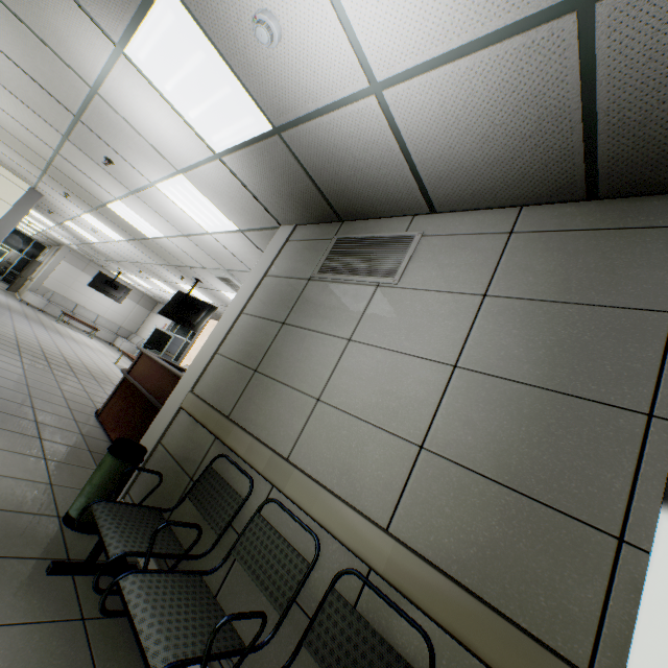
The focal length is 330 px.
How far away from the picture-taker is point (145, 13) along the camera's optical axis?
89.0 inches

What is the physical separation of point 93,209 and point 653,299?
9647 millimetres

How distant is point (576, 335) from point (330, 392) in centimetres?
144

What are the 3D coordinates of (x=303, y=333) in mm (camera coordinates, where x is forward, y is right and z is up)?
(2789, -257, 4)

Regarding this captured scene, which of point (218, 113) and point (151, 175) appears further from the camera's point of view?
point (151, 175)

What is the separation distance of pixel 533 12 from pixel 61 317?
2037 cm

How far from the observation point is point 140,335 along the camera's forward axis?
61.7 ft

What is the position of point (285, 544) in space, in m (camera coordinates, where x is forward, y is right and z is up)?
(1.85, -0.27, -1.17)

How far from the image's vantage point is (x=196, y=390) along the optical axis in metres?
3.25

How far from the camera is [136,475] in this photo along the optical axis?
3.05m

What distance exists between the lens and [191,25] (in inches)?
85.0

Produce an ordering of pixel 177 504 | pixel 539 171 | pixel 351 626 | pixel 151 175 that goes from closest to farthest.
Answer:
pixel 351 626, pixel 539 171, pixel 177 504, pixel 151 175

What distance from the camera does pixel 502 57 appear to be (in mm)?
1532

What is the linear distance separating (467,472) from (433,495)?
0.64 feet

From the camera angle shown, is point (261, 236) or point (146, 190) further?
point (146, 190)

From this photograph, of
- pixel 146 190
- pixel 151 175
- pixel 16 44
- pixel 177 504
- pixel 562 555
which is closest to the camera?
pixel 562 555

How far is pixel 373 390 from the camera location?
211cm

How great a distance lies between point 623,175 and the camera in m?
1.73

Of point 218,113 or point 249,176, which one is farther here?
point 249,176

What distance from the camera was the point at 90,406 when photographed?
18.1ft

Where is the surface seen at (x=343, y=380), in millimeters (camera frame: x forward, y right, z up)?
(2289, 68, -318)

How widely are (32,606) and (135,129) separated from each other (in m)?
4.18

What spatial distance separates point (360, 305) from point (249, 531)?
1.68 metres
